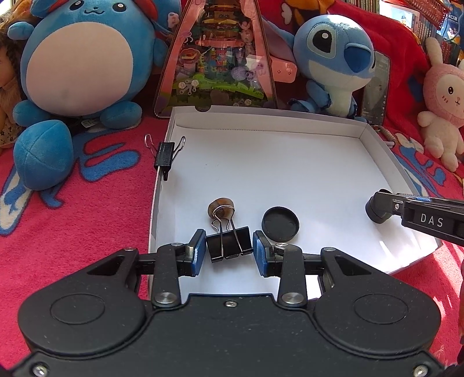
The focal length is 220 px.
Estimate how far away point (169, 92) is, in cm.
27.4
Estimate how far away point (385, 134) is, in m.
0.342
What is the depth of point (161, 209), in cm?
17.2
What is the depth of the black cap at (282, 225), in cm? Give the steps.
Actual size ≈ 3.4 cm
Edges: (264, 215), (296, 234)
Size in the image = sqrt((296 - 264)^2 + (234 - 215)^2) = 37 px
Depth = focal length * actual size / size in the image = 220 * 3.4 / 37 = 20.2 cm
